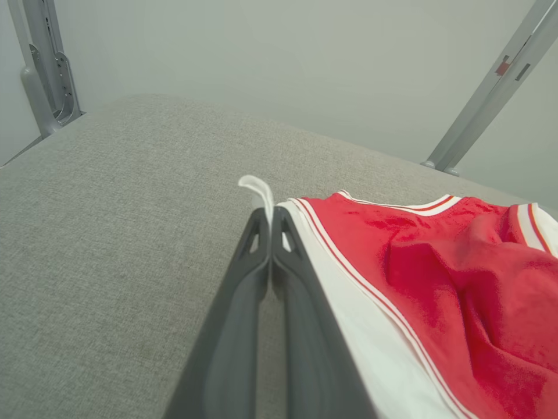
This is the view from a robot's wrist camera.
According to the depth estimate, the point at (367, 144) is 716 mm from the camera.
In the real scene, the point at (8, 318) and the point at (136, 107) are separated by 288 mm, point to point.
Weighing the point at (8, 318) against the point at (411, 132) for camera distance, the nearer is the point at (8, 318).
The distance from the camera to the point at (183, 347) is 170 mm.
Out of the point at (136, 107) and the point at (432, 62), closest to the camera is the point at (136, 107).
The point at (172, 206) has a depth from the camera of 241 mm.
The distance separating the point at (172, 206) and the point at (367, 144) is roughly 592 mm.
